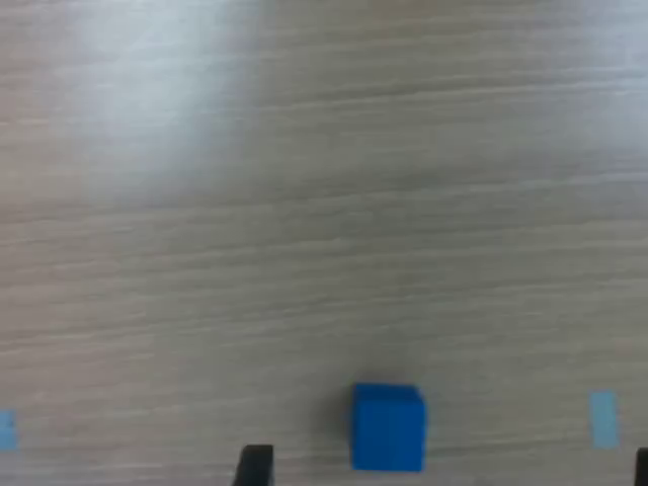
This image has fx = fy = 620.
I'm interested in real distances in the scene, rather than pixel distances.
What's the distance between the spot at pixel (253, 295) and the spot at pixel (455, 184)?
~3.6 inches
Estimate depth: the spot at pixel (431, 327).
Its depth is about 9.8 inches.
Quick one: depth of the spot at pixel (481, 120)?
Its depth is about 9.5 inches.
